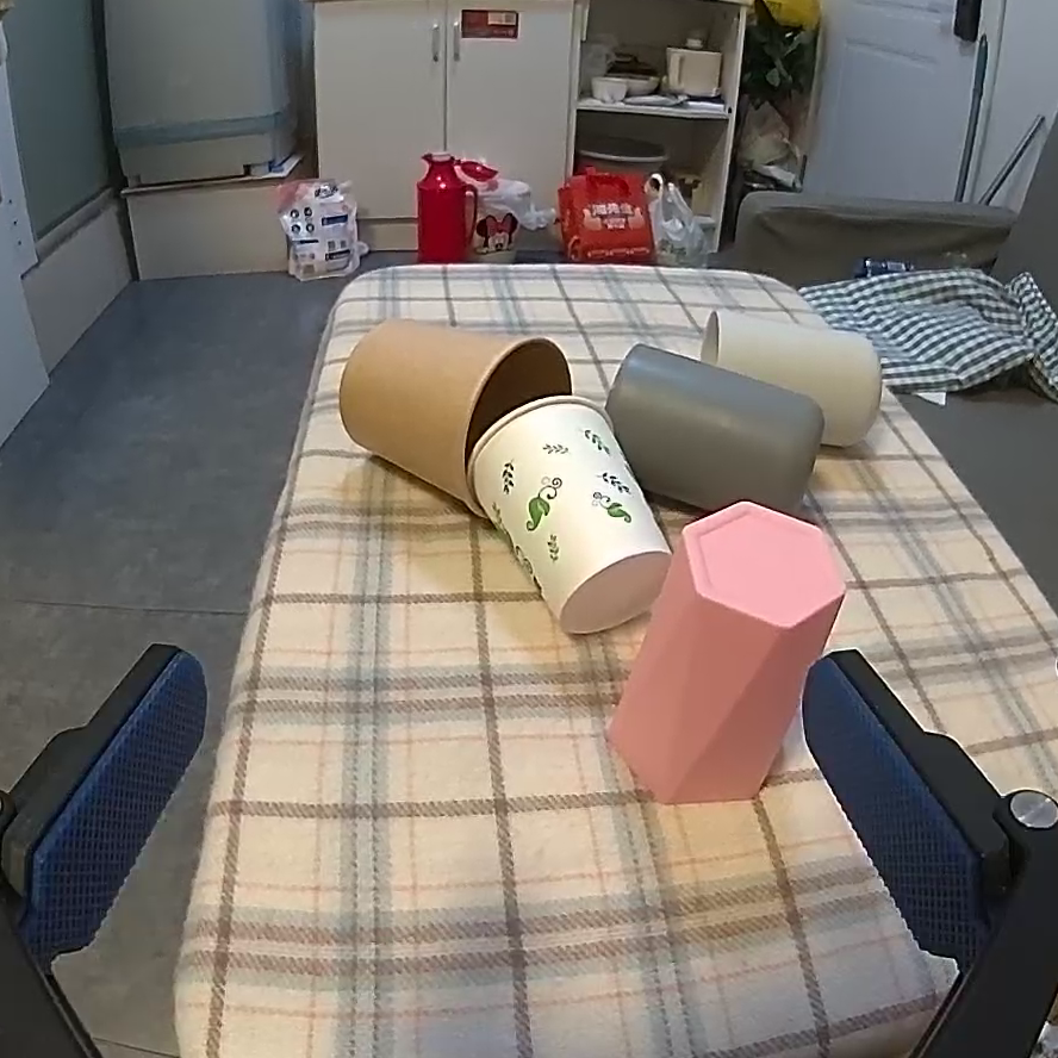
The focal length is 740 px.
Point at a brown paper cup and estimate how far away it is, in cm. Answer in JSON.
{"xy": [425, 391], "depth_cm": 32.6}
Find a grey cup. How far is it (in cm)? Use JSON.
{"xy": [710, 440], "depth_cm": 33.2}
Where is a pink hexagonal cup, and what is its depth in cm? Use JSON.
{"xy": [751, 596], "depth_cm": 19.4}
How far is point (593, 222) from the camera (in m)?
1.85
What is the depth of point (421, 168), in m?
1.92
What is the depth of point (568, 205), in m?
1.88
